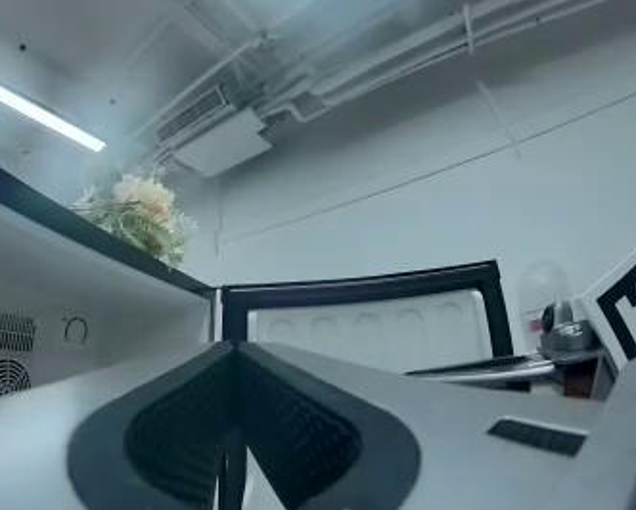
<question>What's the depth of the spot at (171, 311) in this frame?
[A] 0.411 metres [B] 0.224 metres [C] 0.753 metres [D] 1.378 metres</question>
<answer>[A]</answer>
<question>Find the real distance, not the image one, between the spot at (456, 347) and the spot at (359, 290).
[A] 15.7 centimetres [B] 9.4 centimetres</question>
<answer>[A]</answer>
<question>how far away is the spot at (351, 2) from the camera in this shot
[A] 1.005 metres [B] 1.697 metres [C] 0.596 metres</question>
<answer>[B]</answer>
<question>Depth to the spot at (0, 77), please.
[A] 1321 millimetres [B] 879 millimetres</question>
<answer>[A]</answer>
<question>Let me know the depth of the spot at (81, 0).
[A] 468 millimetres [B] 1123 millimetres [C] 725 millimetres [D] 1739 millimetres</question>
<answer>[B]</answer>
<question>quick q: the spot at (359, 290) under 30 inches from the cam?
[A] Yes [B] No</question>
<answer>[A]</answer>
